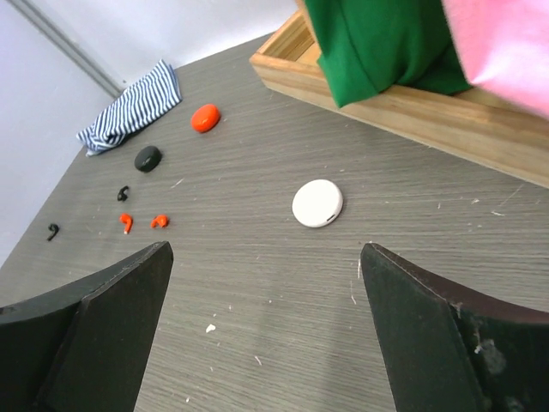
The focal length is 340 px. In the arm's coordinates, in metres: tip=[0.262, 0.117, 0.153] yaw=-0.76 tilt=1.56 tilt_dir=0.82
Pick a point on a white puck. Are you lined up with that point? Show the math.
White puck: pixel (317, 205)
Going straight down, the gripper lands at: (363, 342)
Offset right in the picture: about -0.017 m
Offset up in the picture: about 0.123 m
Picture right, in the arm's axes = (cos(yaw), sin(yaw)) = (cos(-0.76), sin(-0.76)) = (0.725, -0.689)
Picture up, in the arm's axes = (-sin(yaw), cos(yaw)) = (0.689, 0.725)
Move = offset right * picture right + offset up * picture up = -0.017 * (0.725, -0.689) + 0.123 * (0.689, 0.725) = (0.072, 0.101) m
Target = tip + move = (0.262, 0.117) + (0.072, 0.101) = (0.334, 0.218) m
Distance to move = sqrt(0.072^2 + 0.101^2) = 0.124 m
Lined up (within 0.02 m)? 0.124 >= 0.02, so no
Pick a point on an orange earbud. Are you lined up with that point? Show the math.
Orange earbud: pixel (126, 219)
Going straight down, the gripper lands at: (363, 342)
Offset right in the picture: about -0.313 m
Offset up in the picture: about 0.222 m
Picture right, in the arm's axes = (cos(yaw), sin(yaw)) = (cos(-0.76), sin(-0.76)) = (0.725, -0.689)
Picture up, in the arm's axes = (-sin(yaw), cos(yaw)) = (0.689, 0.725)
Move = offset right * picture right + offset up * picture up = -0.313 * (0.725, -0.689) + 0.222 * (0.689, 0.725) = (-0.074, 0.377) m
Target = tip + move = (0.262, 0.117) + (-0.074, 0.377) = (0.188, 0.494) m
Distance to move = sqrt((-0.074)^2 + 0.377^2) = 0.384 m
Lined up (within 0.02 m)? 0.384 >= 0.02, so no
